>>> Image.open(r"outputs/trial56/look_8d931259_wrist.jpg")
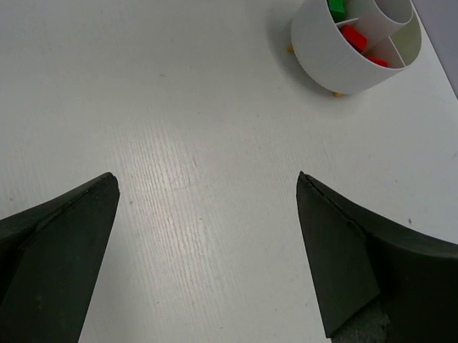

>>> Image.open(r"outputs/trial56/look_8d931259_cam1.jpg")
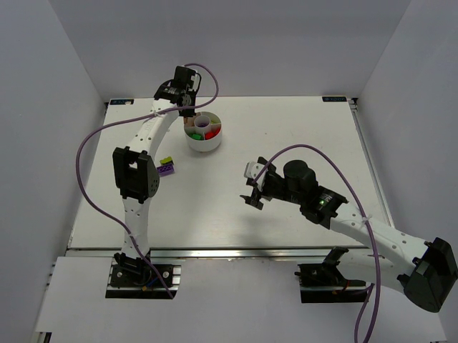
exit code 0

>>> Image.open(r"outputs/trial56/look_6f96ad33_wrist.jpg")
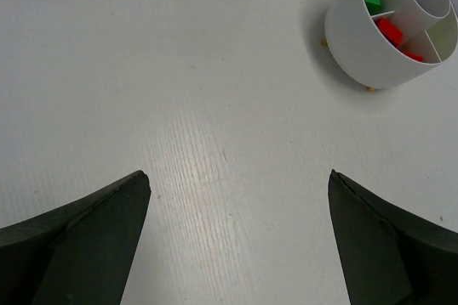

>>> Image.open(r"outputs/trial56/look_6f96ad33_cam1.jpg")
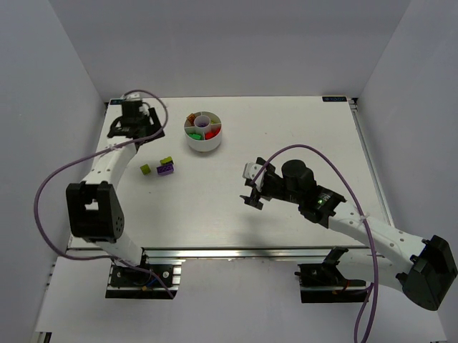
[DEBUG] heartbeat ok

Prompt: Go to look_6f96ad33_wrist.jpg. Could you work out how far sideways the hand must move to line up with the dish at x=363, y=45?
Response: 13.1cm right.

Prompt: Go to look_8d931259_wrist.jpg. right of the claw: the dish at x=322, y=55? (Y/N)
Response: Y.

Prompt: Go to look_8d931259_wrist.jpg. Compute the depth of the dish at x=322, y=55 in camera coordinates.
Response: Approximately 39.1cm.

